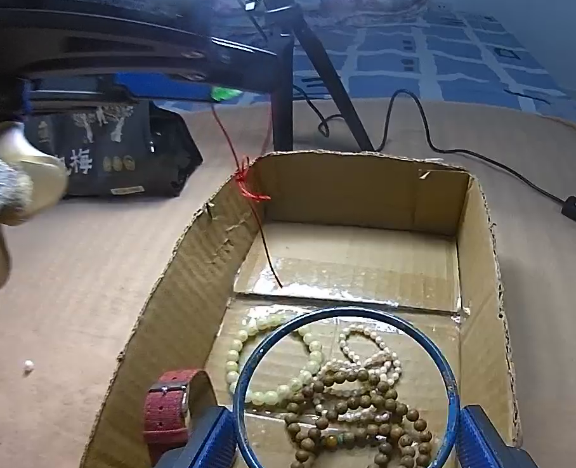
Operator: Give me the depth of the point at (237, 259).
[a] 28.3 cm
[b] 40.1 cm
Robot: [a]
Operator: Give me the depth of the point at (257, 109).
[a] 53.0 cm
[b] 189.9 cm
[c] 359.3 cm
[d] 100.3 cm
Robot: [a]
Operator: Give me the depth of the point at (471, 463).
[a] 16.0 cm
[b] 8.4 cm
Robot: [b]
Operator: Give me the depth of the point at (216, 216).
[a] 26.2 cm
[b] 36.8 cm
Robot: [a]
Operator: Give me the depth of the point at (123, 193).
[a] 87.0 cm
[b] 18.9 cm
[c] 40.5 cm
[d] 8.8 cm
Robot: [c]
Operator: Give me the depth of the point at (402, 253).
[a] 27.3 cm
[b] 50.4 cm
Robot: [a]
